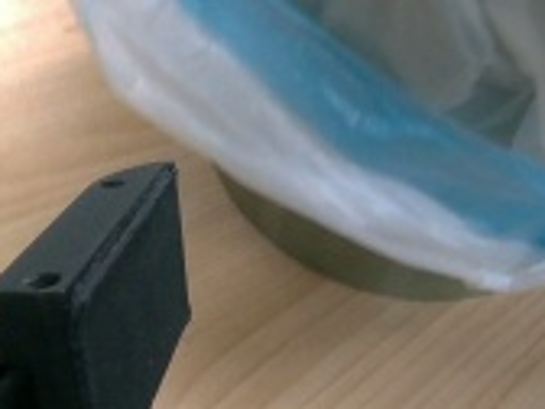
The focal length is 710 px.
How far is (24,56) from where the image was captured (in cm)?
30.4

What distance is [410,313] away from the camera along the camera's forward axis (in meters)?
0.254

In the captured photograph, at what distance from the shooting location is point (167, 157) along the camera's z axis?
0.930 feet

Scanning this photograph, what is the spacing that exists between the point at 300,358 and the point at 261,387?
17 millimetres

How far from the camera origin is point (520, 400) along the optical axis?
0.783 ft

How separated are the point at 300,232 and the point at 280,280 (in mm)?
21

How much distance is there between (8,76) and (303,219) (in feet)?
0.457

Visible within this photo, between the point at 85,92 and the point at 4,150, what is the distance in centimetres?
4.2

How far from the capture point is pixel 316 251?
0.816ft

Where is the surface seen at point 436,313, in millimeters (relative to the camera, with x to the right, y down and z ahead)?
(61, 40, 256)

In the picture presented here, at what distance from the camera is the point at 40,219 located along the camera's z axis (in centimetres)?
25.8

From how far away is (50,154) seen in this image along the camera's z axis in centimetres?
27.6

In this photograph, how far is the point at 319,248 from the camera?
0.808ft

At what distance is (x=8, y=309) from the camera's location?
0.251 feet

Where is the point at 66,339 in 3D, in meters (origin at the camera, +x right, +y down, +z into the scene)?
(-0.021, 0.014, 0.077)

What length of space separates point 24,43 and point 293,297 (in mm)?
158

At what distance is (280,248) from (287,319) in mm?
29

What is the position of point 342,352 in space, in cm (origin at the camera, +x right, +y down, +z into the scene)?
(2.5, 5.1, 24.2)
